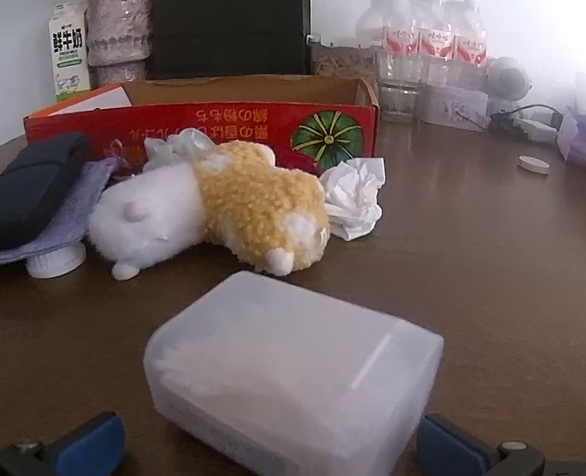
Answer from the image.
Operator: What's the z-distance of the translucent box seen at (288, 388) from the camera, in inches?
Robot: Looks like 4.7 inches.
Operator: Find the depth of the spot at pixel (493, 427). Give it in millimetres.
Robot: Roughly 155 millimetres.
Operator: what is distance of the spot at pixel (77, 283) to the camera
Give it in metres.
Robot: 0.242 metres.
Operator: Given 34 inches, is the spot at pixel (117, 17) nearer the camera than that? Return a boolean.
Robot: True
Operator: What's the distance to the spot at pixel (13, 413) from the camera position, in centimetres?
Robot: The depth is 15.1 centimetres.
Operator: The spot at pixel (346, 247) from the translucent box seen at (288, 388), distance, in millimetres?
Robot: Approximately 171 millimetres.
